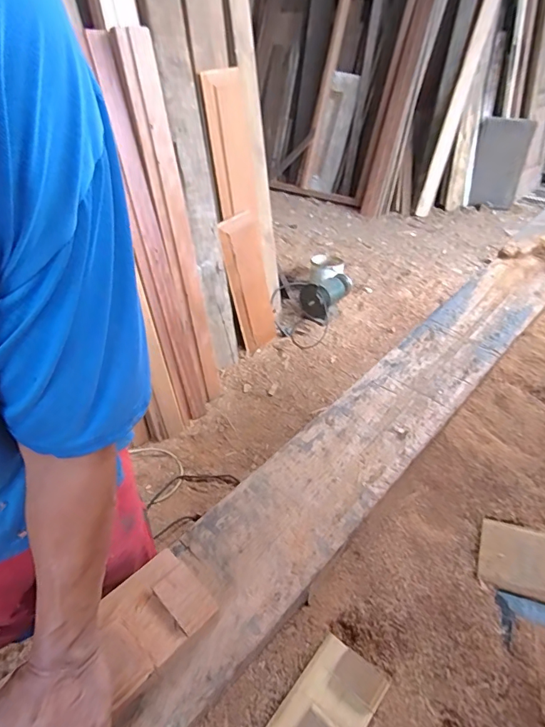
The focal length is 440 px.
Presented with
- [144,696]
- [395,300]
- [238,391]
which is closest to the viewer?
[144,696]

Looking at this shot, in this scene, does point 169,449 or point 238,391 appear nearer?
point 169,449

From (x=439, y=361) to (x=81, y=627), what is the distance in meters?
0.793

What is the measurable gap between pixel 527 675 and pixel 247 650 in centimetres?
40.4

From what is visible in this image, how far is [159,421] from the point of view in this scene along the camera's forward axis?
1.545m

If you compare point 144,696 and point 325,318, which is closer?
point 144,696

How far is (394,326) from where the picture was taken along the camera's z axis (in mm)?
2241

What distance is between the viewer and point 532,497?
76.1 cm

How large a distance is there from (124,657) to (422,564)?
0.498 m

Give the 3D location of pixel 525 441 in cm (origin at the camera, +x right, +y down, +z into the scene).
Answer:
(46.6, 14.6, 82.6)

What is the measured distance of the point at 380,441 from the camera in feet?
2.519

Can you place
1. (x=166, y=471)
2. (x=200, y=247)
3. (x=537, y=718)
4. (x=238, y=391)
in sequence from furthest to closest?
1. (x=238, y=391)
2. (x=200, y=247)
3. (x=166, y=471)
4. (x=537, y=718)

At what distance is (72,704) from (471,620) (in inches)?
21.83

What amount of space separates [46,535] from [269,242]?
5.950ft

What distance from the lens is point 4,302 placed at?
21.9 centimetres

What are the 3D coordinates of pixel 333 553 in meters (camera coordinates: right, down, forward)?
(0.086, 0.269, 0.614)

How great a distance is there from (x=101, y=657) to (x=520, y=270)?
130.2 cm

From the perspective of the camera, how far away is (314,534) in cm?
63.0

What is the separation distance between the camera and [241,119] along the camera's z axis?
5.329ft

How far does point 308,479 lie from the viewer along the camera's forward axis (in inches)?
27.49

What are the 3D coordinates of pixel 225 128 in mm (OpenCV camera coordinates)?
(-166, -817, 1568)

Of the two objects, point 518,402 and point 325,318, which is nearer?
point 518,402

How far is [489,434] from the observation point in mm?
840
